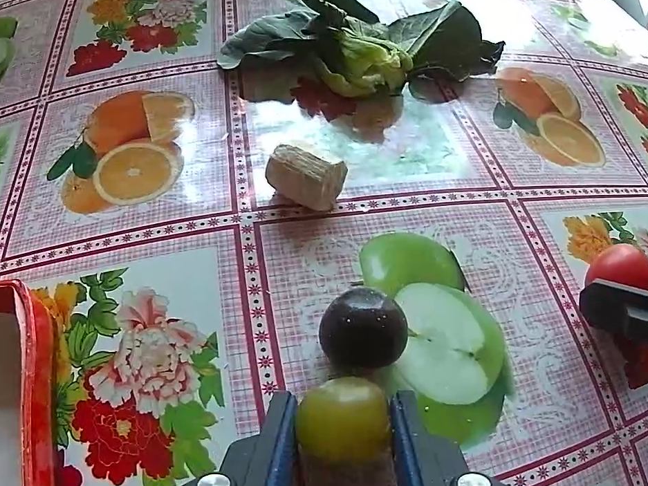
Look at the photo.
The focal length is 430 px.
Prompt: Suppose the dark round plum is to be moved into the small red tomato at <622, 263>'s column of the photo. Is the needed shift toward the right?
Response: yes

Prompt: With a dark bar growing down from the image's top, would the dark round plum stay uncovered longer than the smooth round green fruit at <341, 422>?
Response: no

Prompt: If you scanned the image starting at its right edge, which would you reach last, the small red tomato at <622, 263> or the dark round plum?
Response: the dark round plum

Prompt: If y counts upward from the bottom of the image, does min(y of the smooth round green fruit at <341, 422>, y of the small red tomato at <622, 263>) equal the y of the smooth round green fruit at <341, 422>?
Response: yes

